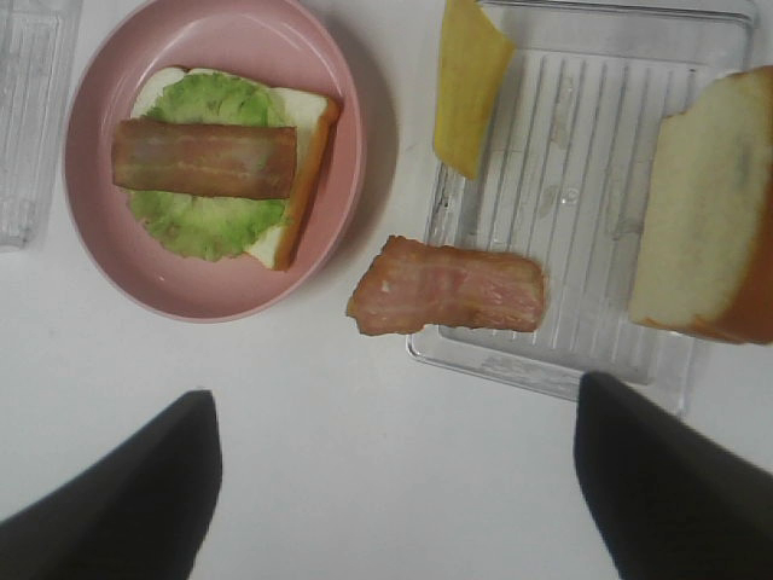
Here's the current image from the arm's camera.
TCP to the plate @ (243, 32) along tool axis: 0.31 m.
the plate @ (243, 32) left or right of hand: Left.
